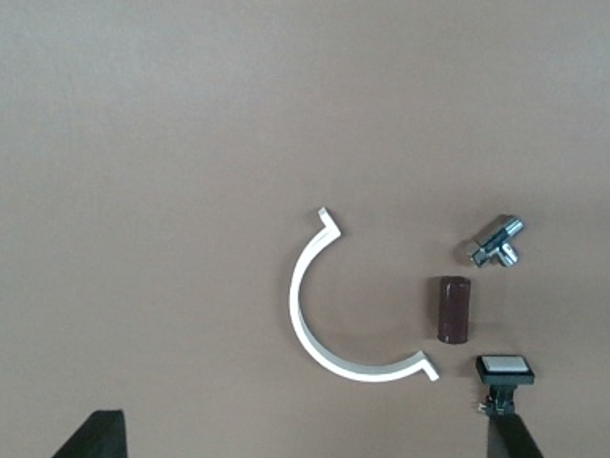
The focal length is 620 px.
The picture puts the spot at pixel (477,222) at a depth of 589 mm.
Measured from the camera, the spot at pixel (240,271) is 606 mm away.
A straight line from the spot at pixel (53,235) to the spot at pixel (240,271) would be 182 mm long.
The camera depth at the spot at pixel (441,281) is 597 mm.
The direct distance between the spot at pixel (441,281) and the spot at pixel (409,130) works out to 150 mm.
